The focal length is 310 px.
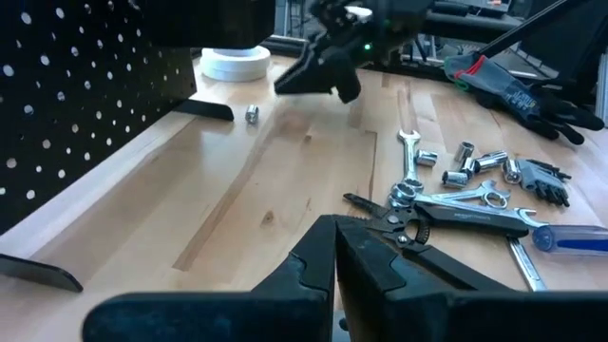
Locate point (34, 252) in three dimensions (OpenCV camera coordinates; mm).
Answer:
(-190, 54, 212)

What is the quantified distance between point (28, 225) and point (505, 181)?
44.4 centimetres

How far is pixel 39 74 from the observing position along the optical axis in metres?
0.202

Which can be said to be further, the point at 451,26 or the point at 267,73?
the point at 451,26

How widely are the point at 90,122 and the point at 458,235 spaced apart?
1.050ft

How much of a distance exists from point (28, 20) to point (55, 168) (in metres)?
0.098

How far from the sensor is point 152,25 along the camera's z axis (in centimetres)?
26.3

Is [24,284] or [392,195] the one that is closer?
[24,284]

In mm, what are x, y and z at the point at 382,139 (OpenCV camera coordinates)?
(97, -45, 394)

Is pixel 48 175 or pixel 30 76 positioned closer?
pixel 30 76

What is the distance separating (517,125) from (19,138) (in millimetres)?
581

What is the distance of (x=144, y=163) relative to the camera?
0.307 metres

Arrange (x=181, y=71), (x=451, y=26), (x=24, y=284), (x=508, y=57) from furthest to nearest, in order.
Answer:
(x=451, y=26) → (x=508, y=57) → (x=181, y=71) → (x=24, y=284)

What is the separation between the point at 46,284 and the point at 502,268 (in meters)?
0.321

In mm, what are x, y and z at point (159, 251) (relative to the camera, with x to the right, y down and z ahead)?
(-107, 56, 223)

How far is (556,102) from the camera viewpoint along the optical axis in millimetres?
458

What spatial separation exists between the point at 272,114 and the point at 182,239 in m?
0.236

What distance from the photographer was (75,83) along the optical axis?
0.228 meters

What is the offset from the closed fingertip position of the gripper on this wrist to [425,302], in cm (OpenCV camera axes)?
(0.7, -0.1, -6.6)

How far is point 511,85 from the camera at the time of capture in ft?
1.708

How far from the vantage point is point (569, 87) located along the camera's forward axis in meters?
0.571

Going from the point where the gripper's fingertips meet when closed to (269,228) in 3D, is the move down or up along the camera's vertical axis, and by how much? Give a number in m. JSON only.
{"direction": "down", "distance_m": 0.025}

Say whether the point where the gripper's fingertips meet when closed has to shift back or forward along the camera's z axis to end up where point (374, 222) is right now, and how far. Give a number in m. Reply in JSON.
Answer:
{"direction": "forward", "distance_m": 0.147}

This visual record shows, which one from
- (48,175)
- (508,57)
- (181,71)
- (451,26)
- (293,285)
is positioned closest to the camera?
(293,285)

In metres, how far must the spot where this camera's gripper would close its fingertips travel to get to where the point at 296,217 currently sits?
0.158

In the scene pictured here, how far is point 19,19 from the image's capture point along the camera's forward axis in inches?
7.35

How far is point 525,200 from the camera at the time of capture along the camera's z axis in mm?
312
